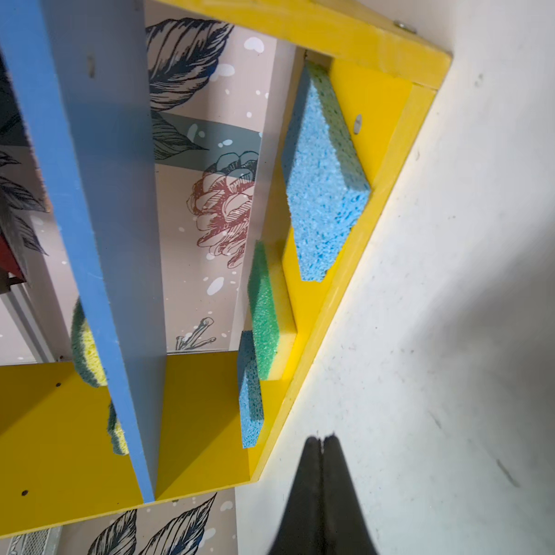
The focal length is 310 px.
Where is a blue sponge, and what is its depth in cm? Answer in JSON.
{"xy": [328, 188], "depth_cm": 16.7}
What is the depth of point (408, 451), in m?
0.141
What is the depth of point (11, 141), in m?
0.468
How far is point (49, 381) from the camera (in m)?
0.455
